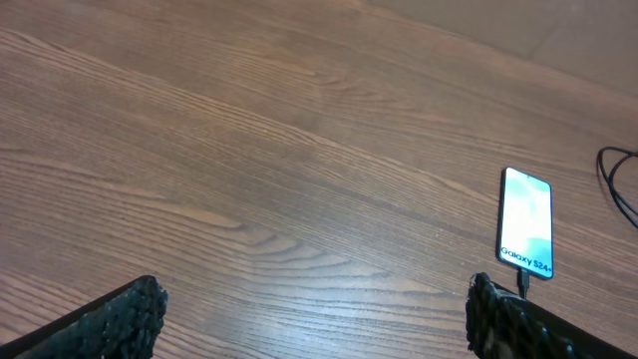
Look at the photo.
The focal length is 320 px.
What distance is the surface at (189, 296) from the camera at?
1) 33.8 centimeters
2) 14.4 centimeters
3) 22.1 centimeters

1

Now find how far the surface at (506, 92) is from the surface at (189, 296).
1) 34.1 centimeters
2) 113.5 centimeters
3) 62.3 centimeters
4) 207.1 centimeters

3

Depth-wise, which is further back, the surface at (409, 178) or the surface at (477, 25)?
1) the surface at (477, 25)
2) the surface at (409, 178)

1

